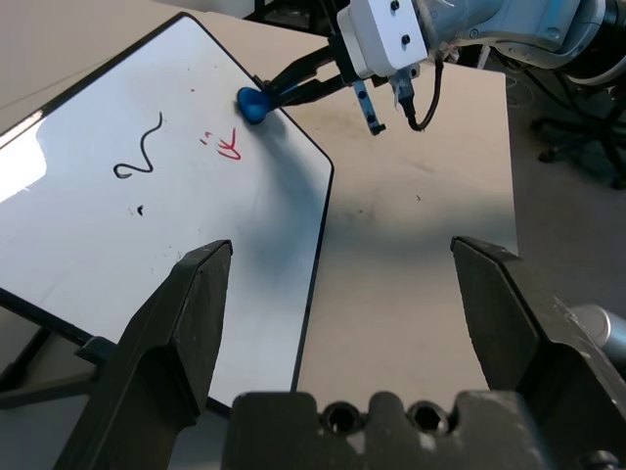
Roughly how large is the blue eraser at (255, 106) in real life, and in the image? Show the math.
True size ≈ 1.4 cm
Opposite edges: (246, 87), (262, 120)
Apparent size = √((262 - 246)² + (120 - 87)²) = 37 px
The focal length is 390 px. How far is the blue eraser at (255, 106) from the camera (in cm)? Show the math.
Distance from the camera = focal length × true size / apparent size = 390 × 1.4 / 37 = 14.8 cm
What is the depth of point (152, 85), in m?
0.12
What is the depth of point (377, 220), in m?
0.16
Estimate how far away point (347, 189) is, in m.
0.18
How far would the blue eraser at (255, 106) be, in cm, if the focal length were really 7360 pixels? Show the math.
Distance from the camera = focal length × true size / apparent size = 7360 × 1.4 / 37 = 278.5 cm
